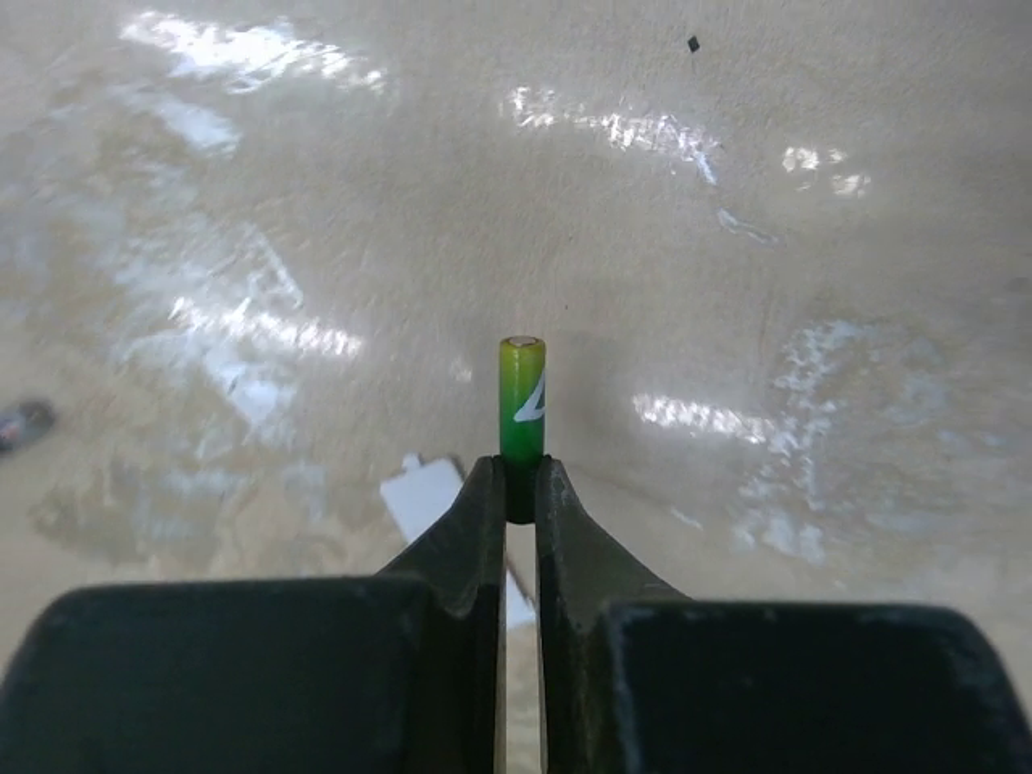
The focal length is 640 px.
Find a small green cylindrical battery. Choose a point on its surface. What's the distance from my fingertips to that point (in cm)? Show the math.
Where the fingertips would meet: at (522, 473), depth ≈ 14.9 cm
Small green cylindrical battery: at (521, 353), depth ≈ 12.8 cm
Ahead = object depth - fingertip depth = 12.8 - 14.9 = -2.1 cm
Right of the fingertips ≈ 0.0 cm
Down from the fingertips ≈ -2.6 cm
Total distance = √(ahead² + right² + down²) = √((-2.1)² + 0.0² + (-2.6)²) = 3.3 cm
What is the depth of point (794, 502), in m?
0.19
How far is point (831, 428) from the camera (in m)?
0.18
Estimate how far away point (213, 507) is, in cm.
19.5
